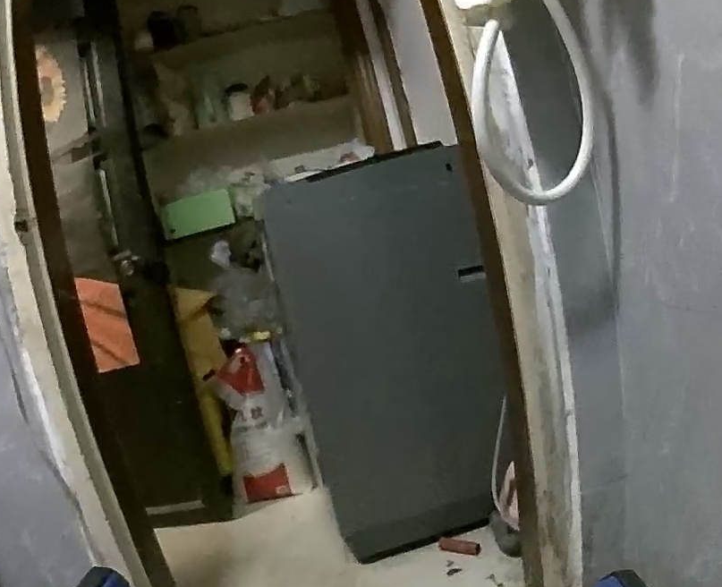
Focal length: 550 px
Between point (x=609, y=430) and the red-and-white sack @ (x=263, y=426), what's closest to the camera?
Point (x=609, y=430)
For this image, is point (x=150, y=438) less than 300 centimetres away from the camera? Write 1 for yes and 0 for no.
1
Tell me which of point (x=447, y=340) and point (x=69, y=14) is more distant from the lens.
Point (x=69, y=14)
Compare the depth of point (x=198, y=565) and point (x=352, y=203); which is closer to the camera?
Point (x=352, y=203)
